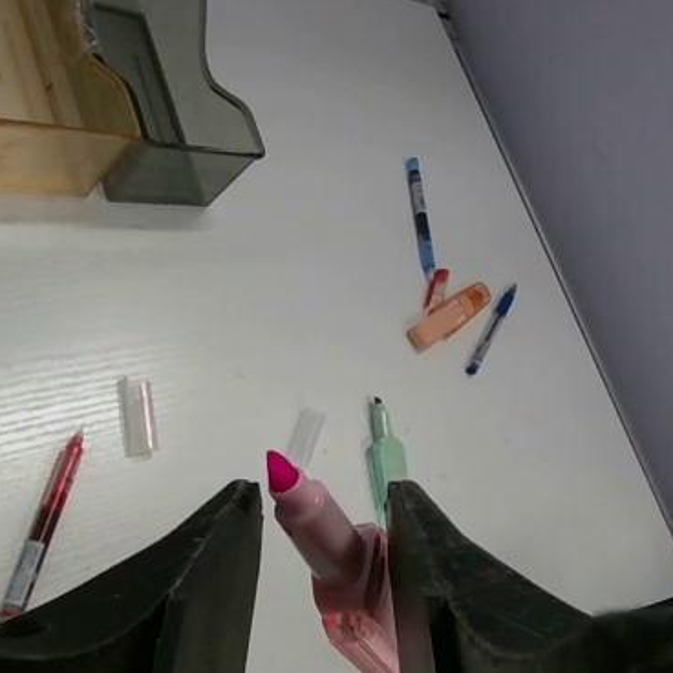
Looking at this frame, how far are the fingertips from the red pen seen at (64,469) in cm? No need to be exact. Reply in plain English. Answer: The gap between the jaw tips and the red pen seen at (64,469) is about 24 cm.
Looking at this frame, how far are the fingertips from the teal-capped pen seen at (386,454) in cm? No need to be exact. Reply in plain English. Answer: The gap between the jaw tips and the teal-capped pen seen at (386,454) is about 34 cm.
